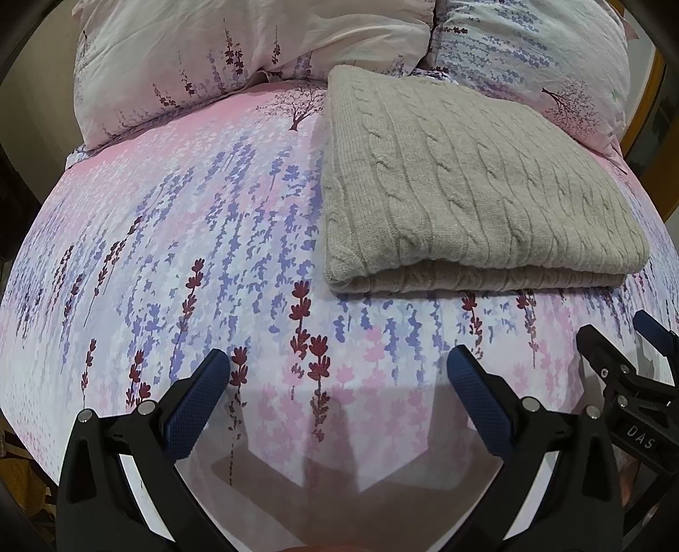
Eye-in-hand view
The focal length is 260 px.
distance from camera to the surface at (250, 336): 11.7 cm.
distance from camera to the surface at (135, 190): 17.6 cm.
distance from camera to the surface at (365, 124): 12.3 cm.
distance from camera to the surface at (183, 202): 16.2 cm.
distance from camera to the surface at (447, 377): 11.0 cm.
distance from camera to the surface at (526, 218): 10.1 cm.
